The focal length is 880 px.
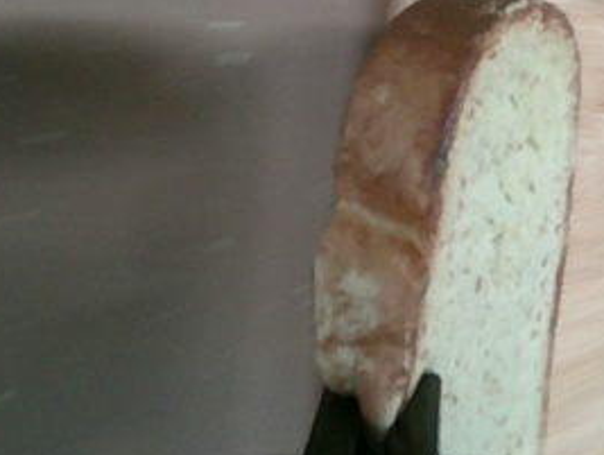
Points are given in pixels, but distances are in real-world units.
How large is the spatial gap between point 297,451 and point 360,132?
20.1cm

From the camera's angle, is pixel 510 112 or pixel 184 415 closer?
pixel 510 112

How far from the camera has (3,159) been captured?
226 millimetres

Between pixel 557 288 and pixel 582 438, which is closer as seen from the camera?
pixel 557 288

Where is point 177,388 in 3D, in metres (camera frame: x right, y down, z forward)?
(-0.036, 0.047, 0.280)

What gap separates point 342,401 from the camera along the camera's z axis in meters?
0.151

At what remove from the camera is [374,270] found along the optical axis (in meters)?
0.137

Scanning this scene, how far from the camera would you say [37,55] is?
0.726 feet

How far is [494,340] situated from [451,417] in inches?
0.68

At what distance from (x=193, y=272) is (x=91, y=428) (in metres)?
0.050

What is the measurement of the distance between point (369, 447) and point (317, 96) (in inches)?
6.00

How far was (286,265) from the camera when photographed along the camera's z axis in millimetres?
288

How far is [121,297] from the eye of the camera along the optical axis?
0.257 metres

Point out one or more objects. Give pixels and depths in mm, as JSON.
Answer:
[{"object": "slice", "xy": [458, 218], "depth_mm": 146}]

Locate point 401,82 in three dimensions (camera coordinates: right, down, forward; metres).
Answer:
(0.016, -0.023, 0.136)

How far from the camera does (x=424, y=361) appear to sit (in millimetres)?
148

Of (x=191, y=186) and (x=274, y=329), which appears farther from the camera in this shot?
(x=274, y=329)

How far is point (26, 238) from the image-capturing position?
23.6 centimetres
